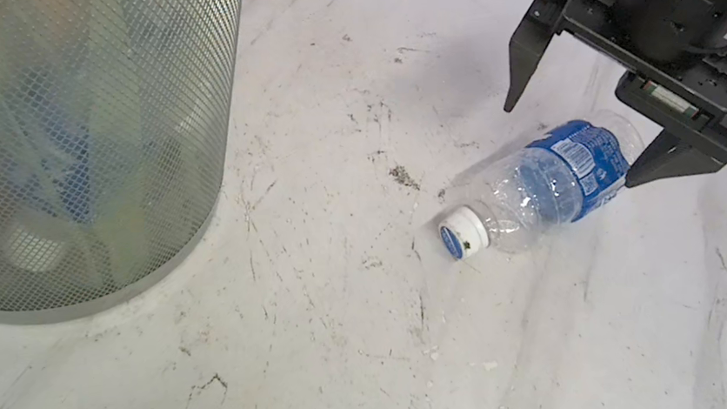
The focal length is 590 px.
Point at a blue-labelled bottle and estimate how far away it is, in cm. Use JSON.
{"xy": [559, 172], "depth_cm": 41.9}
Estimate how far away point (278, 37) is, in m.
0.572
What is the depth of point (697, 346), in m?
0.410
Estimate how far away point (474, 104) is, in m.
0.549
